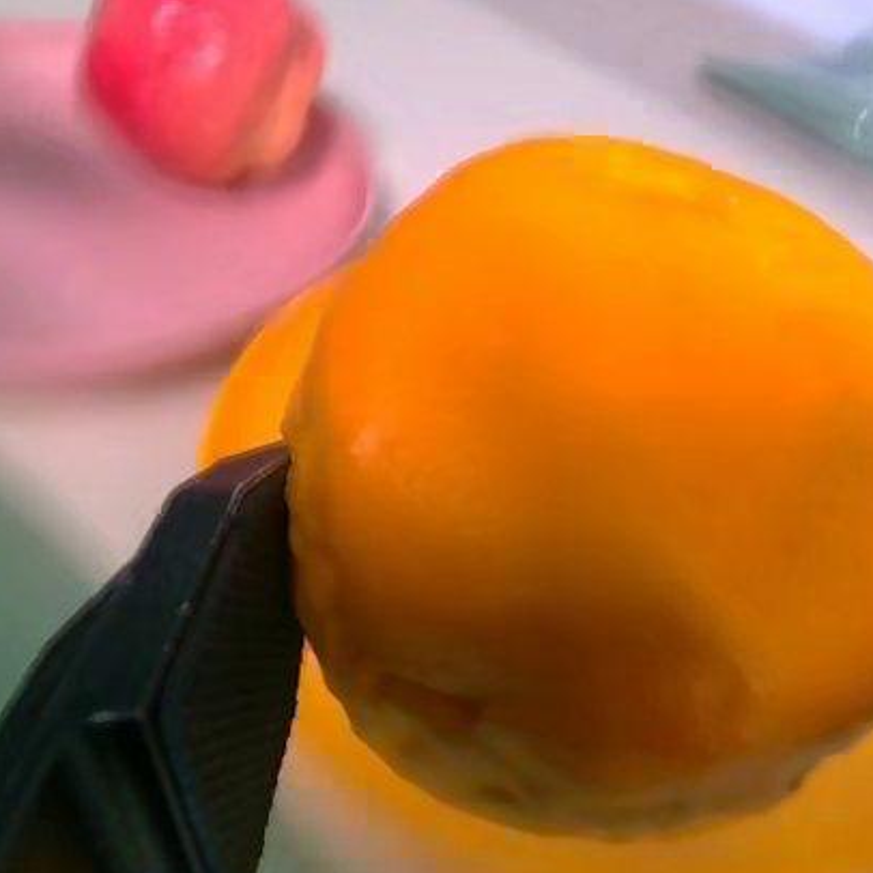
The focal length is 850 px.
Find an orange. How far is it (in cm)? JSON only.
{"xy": [624, 484], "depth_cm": 6.4}
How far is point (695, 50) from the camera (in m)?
0.486
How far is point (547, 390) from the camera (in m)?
0.066
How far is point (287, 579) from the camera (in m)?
0.079
